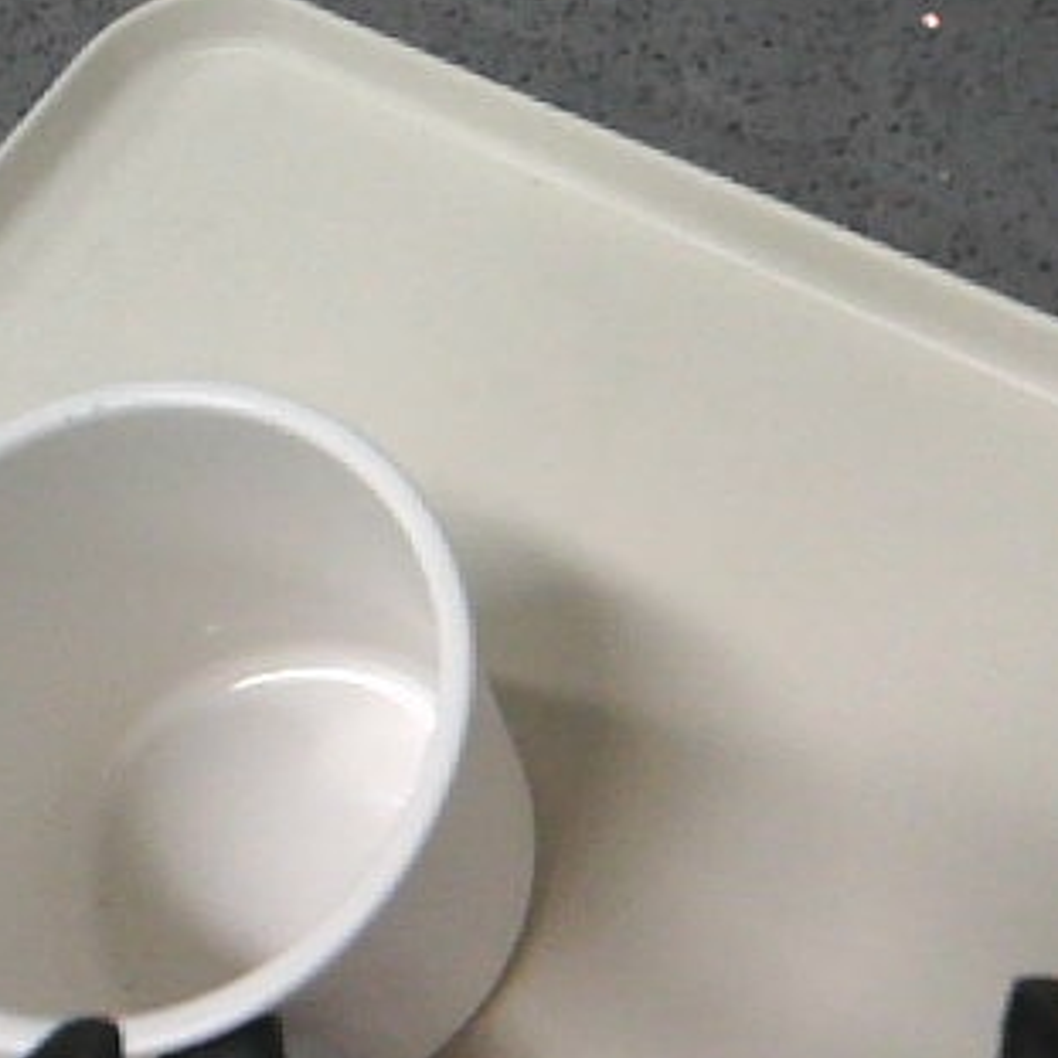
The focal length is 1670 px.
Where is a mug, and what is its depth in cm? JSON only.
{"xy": [147, 750], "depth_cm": 31.4}
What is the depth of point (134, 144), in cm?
37.2
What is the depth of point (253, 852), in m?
0.30
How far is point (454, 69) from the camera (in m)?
0.35
